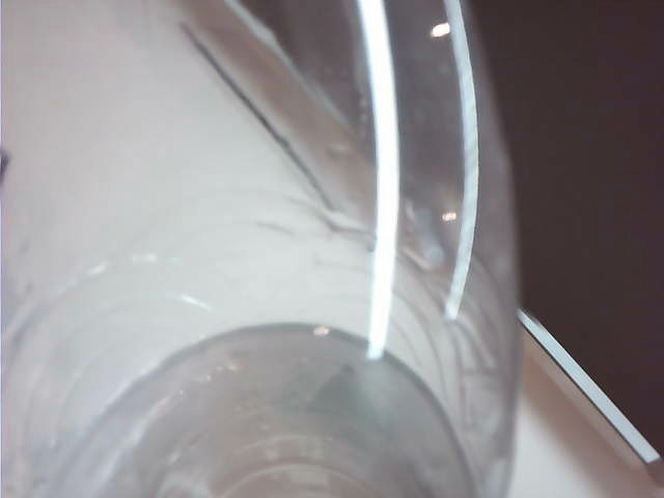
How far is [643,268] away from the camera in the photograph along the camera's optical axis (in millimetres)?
409

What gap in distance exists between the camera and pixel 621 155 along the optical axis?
40.1 cm

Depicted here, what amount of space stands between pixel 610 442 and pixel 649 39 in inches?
13.64

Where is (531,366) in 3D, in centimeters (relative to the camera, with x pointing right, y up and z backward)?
(18.5, -11.4, -45.2)

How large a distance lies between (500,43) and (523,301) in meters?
0.26

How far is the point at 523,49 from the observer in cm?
43.3

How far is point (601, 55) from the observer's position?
386 mm

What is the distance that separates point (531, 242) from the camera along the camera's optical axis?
47.3 centimetres

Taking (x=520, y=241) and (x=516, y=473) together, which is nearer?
(x=516, y=473)

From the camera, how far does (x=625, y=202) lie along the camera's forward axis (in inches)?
16.08

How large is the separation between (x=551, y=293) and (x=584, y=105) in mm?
179

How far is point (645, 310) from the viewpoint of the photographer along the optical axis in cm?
41.5

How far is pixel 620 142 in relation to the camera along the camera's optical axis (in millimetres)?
399

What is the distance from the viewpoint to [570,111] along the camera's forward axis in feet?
1.38

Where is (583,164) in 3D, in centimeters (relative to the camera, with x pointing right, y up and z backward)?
(21.9, 7.4, -42.4)

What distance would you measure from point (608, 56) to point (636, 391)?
0.30m

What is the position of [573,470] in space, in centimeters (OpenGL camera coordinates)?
(18.9, -17.9, -38.0)

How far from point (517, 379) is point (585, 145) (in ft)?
0.70

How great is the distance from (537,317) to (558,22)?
27.8cm
